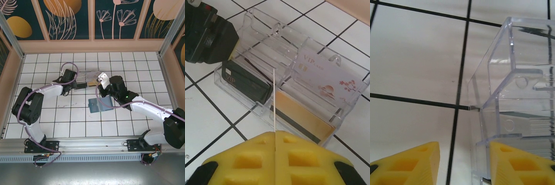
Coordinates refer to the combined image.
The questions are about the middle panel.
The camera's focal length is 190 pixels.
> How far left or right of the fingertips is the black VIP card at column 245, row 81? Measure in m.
0.04 metres to the left or so.
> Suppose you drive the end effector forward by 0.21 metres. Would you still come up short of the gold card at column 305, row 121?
no
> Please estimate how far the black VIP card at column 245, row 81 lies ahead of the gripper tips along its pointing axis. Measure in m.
0.17 metres.
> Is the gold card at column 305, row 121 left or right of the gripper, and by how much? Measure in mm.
That's 45 millimetres to the right.
